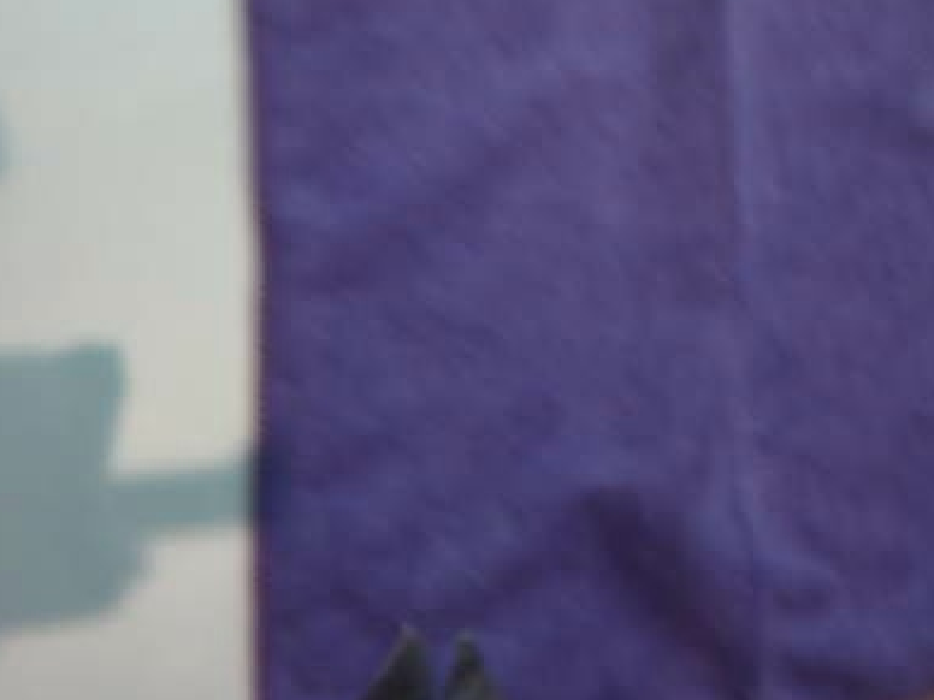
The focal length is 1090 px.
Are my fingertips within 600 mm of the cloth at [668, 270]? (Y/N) Y
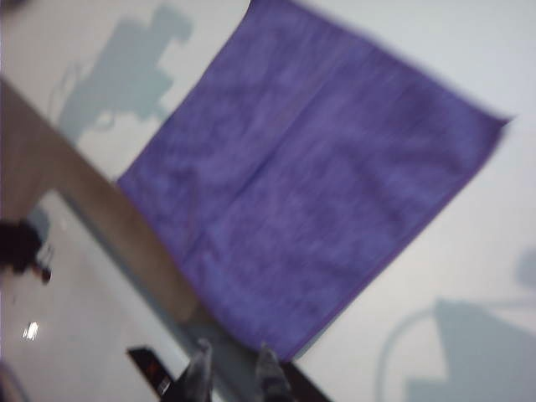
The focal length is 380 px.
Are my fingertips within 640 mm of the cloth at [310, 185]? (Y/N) Y
